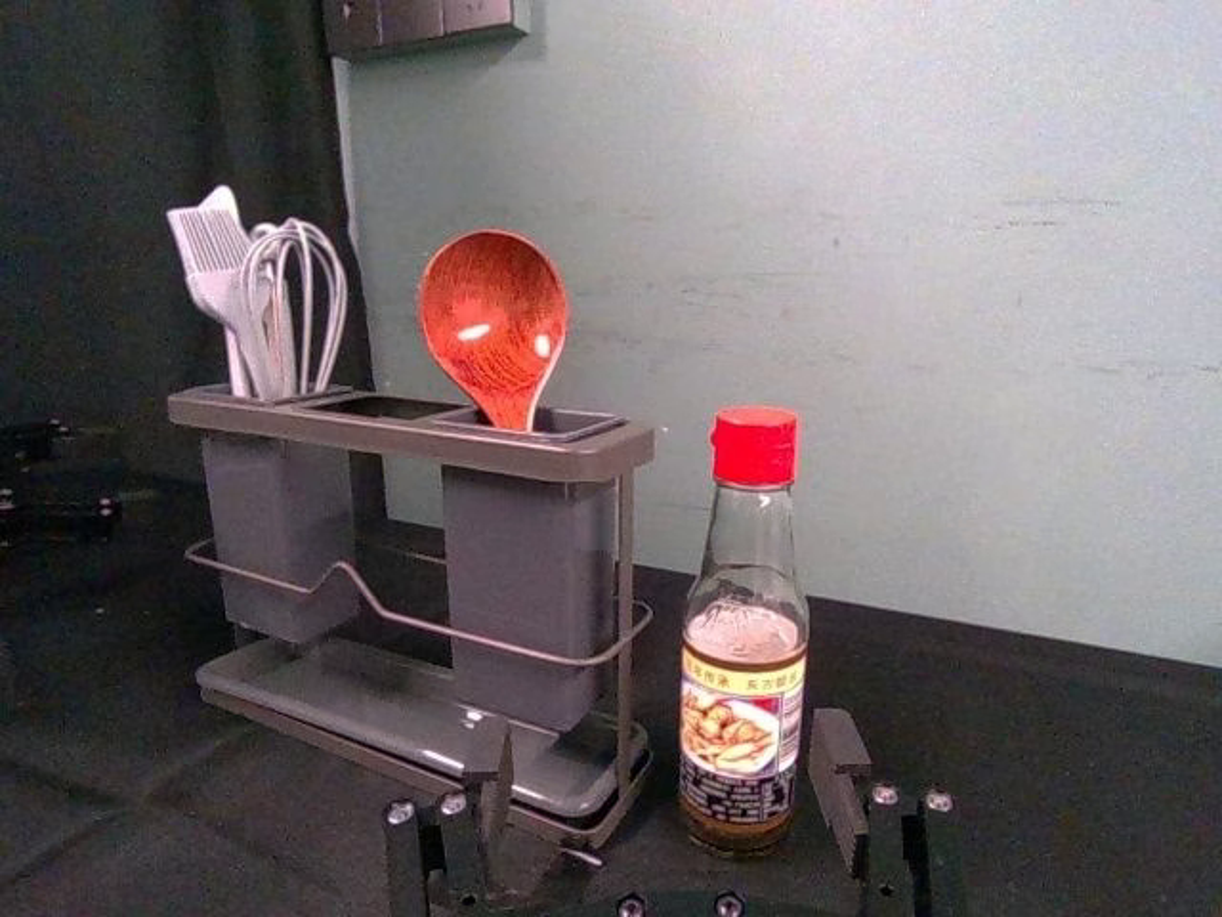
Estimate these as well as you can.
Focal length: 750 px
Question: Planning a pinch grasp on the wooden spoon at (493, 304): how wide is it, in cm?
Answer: 6.2 cm

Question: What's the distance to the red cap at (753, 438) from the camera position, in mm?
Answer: 252 mm

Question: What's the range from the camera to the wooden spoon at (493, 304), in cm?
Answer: 32.4 cm

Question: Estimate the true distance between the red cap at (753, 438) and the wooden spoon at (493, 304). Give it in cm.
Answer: 13.5 cm

